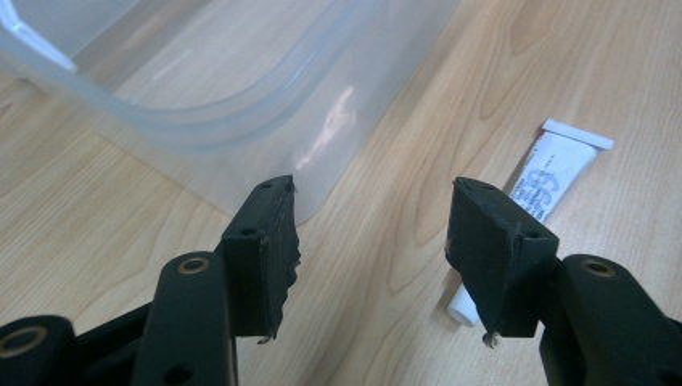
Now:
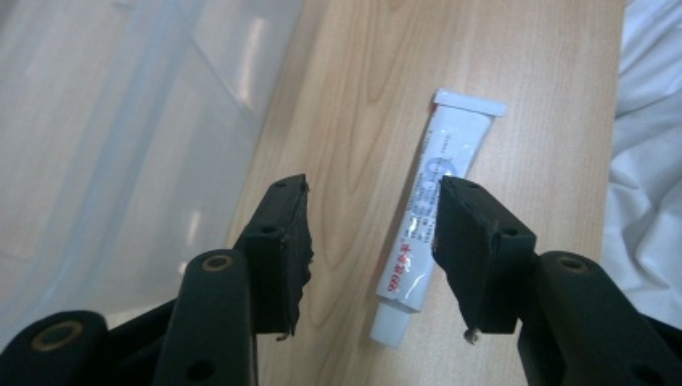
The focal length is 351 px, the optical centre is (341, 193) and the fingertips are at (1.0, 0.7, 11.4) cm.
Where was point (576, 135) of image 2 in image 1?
[680, 189]
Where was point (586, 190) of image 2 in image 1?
out of view
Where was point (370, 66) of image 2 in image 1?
[487, 91]
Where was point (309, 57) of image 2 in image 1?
[435, 73]
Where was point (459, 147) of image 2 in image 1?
[562, 165]
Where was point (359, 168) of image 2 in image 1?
[462, 166]
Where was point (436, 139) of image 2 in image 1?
[540, 156]
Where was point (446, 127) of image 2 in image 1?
[551, 149]
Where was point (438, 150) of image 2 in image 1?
[541, 164]
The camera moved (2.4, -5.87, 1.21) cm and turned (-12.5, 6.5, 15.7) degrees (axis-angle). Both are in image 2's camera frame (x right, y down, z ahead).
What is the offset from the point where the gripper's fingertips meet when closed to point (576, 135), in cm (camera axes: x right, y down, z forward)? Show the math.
Same point in image 1: (680, 189)
Lens distortion: small
Without the rotation = (680, 189) rotated by (12.5, -6.5, -15.7) degrees = (603, 32)
Disparity in y = 32 - 135 = -103 px
Pixels from centre = 32 - 193 = -161 px
Depth = (focal length * move down - pixels from centre * move ahead) / disparity = (351 * (-5.87) - (-161) * 1.21) / (-103) = (-2060.37 - (-194.81)) / (-103) = -1865.56 / (-103) = 18.1 cm
Right of the camera ~ 12.3 cm
Down from the camera ~ -3.0 cm
Offset = (right, down, depth) - fingertips = (12.3, -3.0, 18.1) - (1.0, 0.7, 11.4) = (11.3, -3.7, 6.7) cm
Between the fingers? no
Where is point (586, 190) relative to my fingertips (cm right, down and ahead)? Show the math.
Same point in image 1: out of view, so can't triangulate
Estimated depth ~ 17.4 cm
Right of the camera ~ 12.3 cm
Down from the camera ~ -0.1 cm
Offset = (right, down, depth) - fingertips = (12.3, -0.1, 17.4) - (1.0, 0.7, 11.4) = (11.3, -0.8, 6.0) cm
Between the fingers? no
